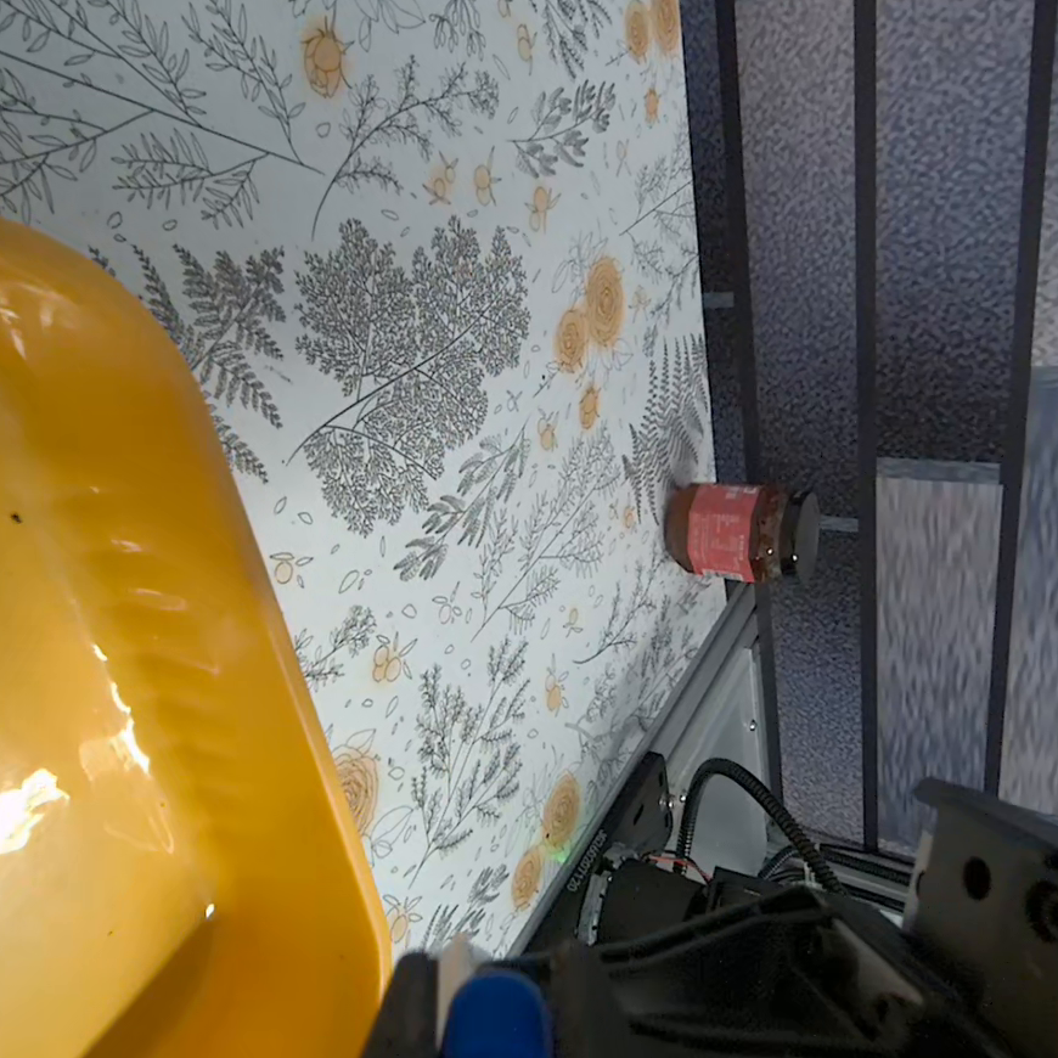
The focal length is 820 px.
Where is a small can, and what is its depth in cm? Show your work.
Position in the image: (743, 530)
Opposite edges: (665, 531), (817, 534)
Size in the image = √((817 - 665)² + (534 - 531)²) = 152 px
Actual size ≈ 9.1 cm
Depth = focal length × actual size / size in the image = 820 × 9.1 / 152 = 49.1 cm
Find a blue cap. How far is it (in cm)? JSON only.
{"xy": [500, 1026], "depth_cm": 8.5}
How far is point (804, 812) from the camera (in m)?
0.79
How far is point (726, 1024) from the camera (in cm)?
15.5
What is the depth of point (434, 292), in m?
0.33
